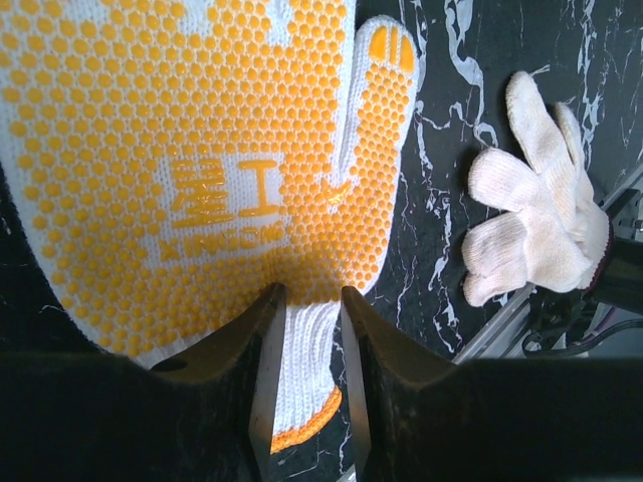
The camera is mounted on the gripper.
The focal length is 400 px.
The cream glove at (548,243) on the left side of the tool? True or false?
False

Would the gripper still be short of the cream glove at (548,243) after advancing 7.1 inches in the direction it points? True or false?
False

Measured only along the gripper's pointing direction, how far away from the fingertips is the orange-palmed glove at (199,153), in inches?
0.5

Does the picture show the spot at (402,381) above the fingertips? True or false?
False

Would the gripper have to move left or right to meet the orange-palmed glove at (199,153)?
left

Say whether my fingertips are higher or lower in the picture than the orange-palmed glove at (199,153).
Lower

